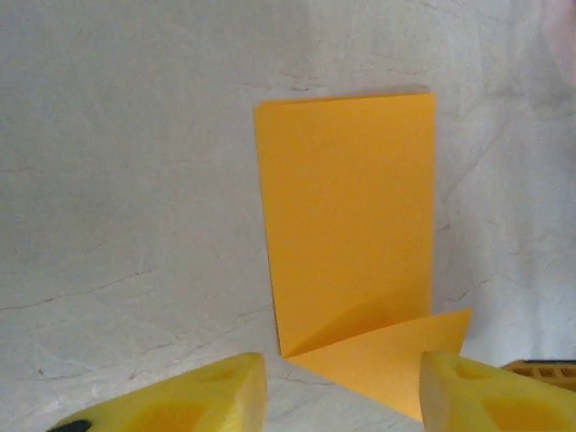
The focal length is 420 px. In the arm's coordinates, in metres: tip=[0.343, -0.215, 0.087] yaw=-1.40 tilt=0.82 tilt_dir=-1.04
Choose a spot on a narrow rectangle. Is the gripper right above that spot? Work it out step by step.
Narrow rectangle: pixel (350, 203)
Spot straight below the gripper: (195, 294)
Error right in the image ≈ 0.072 m
Error up in the image ≈ 0.022 m
Image right, in the arm's axes = (cos(yaw), sin(yaw)) = (cos(-1.40), sin(-1.40)) = (0.170, -0.985)
Image up, in the arm's axes = (-sin(yaw), cos(yaw)) = (0.985, 0.170)
Move = error right × image right + error up × image up = 0.072 × (0.170, -0.985) + 0.022 × (0.985, 0.170) = (0.034, -0.067) m
Goal = tip + move = (0.343, -0.215) + (0.034, -0.067) = (0.377, -0.282) m
Length of the move = √(0.034² + (-0.067)²) = 0.075 m
Lined up (within 0.02 m)? 0.075 ≥ 0.02, so no
